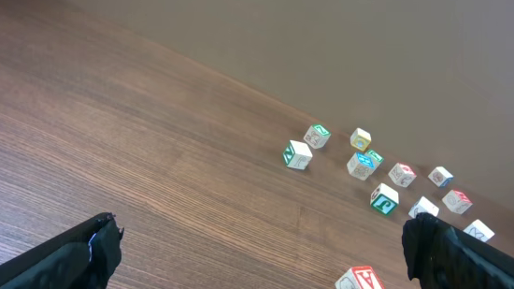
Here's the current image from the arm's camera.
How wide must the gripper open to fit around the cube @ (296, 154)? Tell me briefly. The cube @ (296, 154): about 3.8 centimetres.
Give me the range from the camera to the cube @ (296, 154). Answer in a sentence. Its depth is about 43.0 centimetres.
